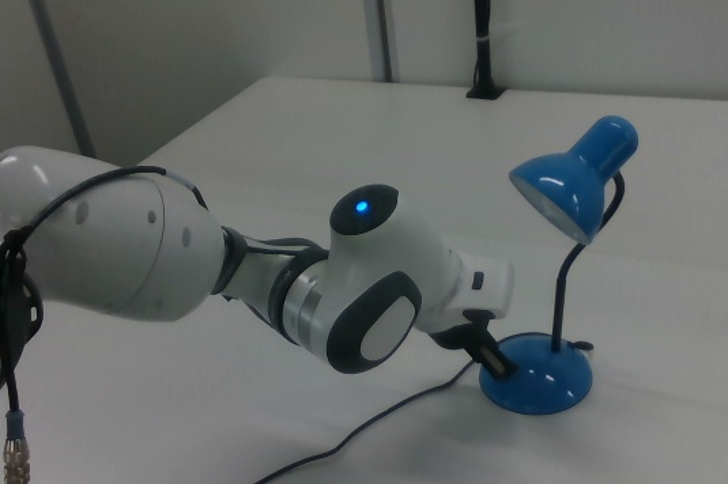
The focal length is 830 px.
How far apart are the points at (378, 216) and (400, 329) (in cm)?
11.3
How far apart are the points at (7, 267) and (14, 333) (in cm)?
4.2
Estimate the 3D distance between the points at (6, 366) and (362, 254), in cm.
34.2
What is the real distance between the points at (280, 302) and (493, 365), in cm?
26.3
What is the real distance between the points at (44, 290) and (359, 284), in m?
0.295
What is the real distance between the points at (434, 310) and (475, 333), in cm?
8.3
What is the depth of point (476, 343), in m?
0.912
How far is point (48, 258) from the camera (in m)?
0.550
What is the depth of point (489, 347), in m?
0.923
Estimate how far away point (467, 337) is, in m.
0.901
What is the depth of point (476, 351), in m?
0.921
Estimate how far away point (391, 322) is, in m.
0.777
